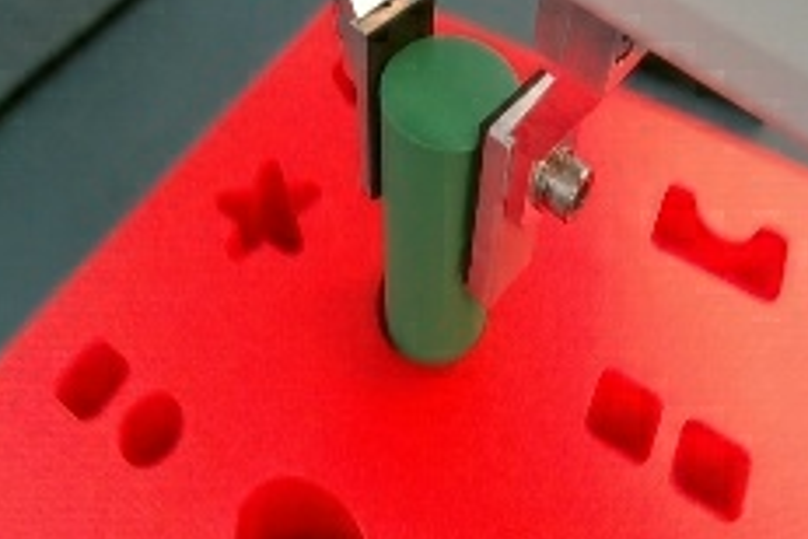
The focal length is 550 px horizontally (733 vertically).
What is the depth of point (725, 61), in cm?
6.6
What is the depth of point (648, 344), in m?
0.166
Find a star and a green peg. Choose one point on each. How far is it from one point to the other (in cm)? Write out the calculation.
Star: pixel (271, 215), depth ≈ 21.2 cm
Green peg: pixel (424, 225), depth ≈ 13.1 cm
Difference across the image ≈ 5.8 cm
Depth difference = 21.2 - 13.1 = 8.1 cm
Straight-line distance = √(difference across the image² + depth difference²) = √(5.8² + 8.1²) = 10.0 cm
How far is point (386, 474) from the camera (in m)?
0.148
